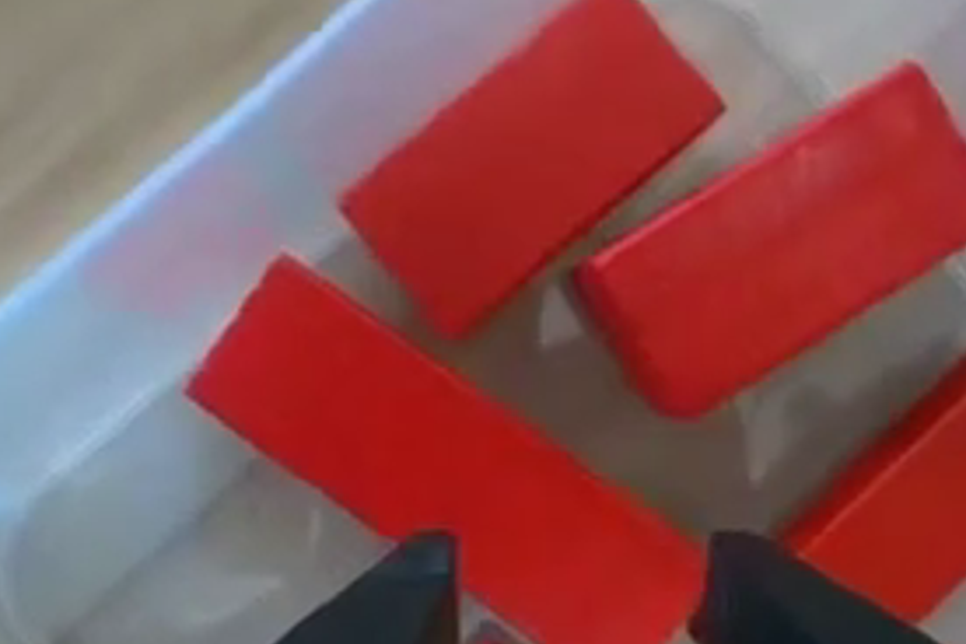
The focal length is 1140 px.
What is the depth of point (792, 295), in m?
0.177
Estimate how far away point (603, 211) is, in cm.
18.2
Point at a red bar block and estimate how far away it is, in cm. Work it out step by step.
Pixel: (526, 159)
Edge pixels: (393, 273), (667, 39)
Span in pixels = √((667 - 393)² + (273 - 39)²) = 360 px
Physical span ≈ 5.6 cm
Depth = focal length × physical span / span in pixels = 1140 × 5.6 / 360 = 17.7 cm
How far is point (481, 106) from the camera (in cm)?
17.7
